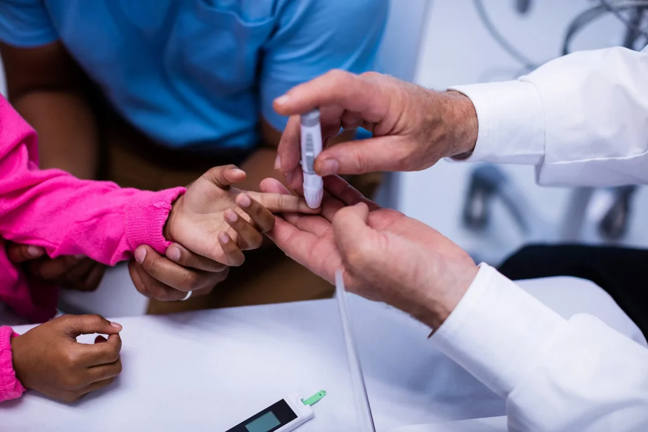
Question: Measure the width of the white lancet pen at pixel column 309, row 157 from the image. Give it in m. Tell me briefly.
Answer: 0.017 m or so.

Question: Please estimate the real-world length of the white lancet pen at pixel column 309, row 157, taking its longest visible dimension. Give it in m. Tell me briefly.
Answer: 0.093 m.

